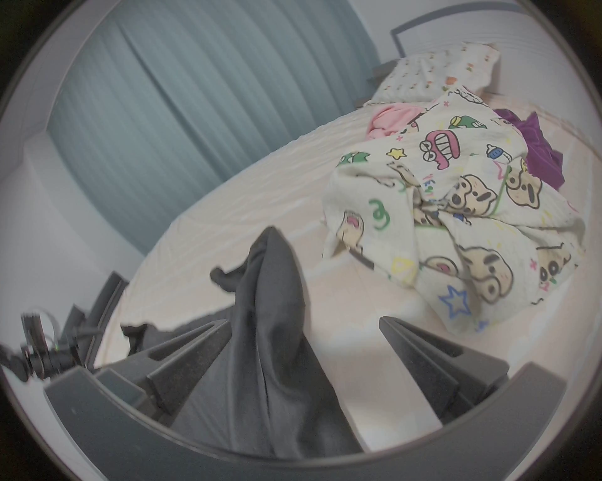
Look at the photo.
Is the point at (335, 134) less than 43 cm from the camera?
A) Yes
B) No
B) No
Is the separation between the point at (178, 226) and the camera under 30 cm?
A) No
B) Yes
A) No
From where the camera sits, does the point at (308, 121) lie nearer than the point at (440, 156)?
A) No
B) Yes
A) No
What's the 3D distance the point at (253, 129) to the point at (172, 237)?
A) 95.2 cm
B) 160.7 cm
A) 95.2 cm
the camera and the point at (193, 230) less than 30 cm apart?
A) No
B) Yes
A) No
The point at (172, 237) and the point at (253, 129): which is further from the camera?
A) the point at (253, 129)
B) the point at (172, 237)
A) the point at (253, 129)
How far apart, point to point, are the point at (193, 230) and the point at (178, 226)?
A) 43.6 cm
B) 133.3 cm
C) 24.9 cm
D) 76.2 cm
A) 43.6 cm
